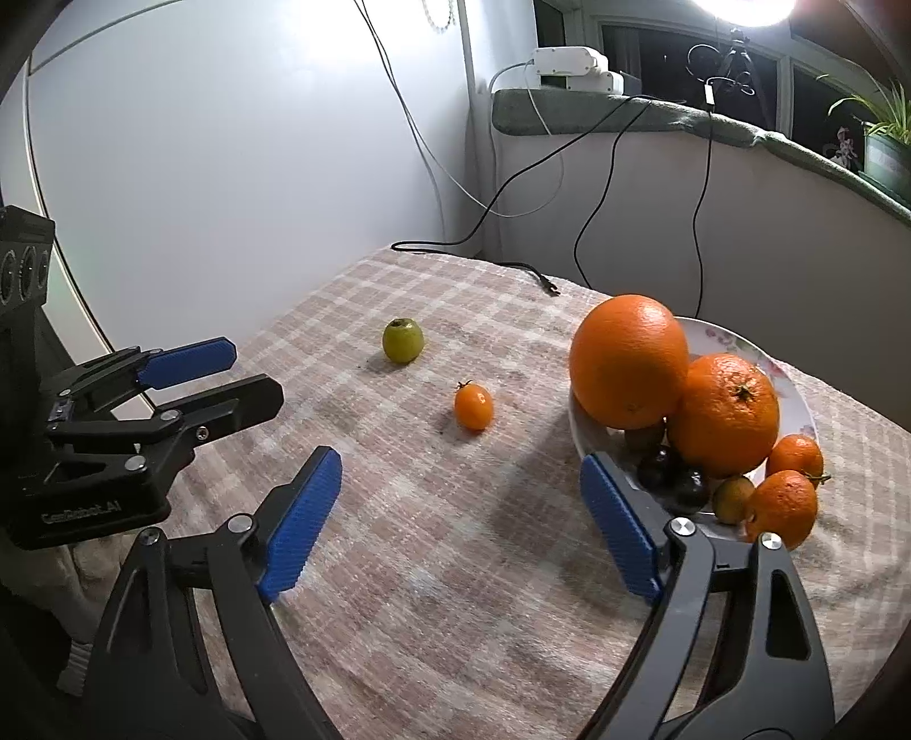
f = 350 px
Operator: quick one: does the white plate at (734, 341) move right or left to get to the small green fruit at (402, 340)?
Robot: Left.
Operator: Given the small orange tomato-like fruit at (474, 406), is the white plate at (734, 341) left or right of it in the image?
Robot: Right.
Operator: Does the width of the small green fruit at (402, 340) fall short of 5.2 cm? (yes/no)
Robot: Yes.
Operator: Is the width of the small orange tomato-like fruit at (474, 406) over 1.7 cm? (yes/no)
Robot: Yes.
